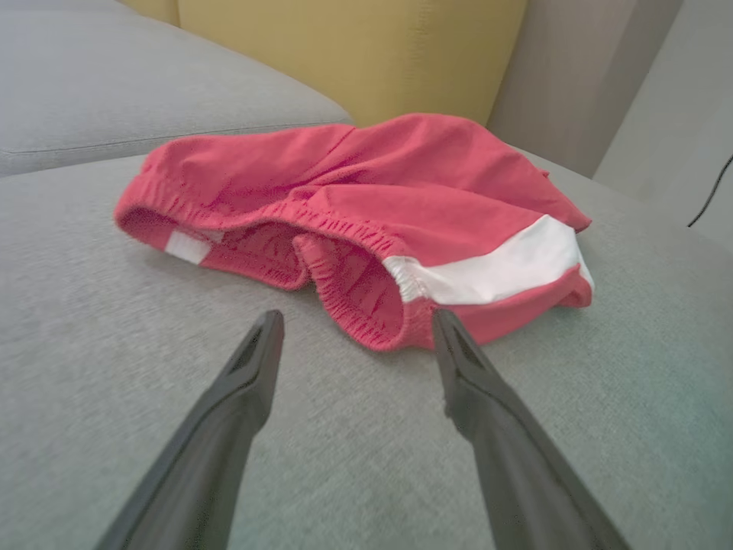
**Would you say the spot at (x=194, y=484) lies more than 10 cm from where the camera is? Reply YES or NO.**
NO

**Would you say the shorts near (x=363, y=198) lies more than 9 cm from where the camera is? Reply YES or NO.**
YES

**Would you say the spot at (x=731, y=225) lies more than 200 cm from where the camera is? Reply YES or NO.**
NO

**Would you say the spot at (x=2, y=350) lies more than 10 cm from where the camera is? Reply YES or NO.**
YES

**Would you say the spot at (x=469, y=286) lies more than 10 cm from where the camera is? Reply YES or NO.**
YES

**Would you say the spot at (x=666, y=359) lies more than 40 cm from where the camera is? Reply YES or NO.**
NO

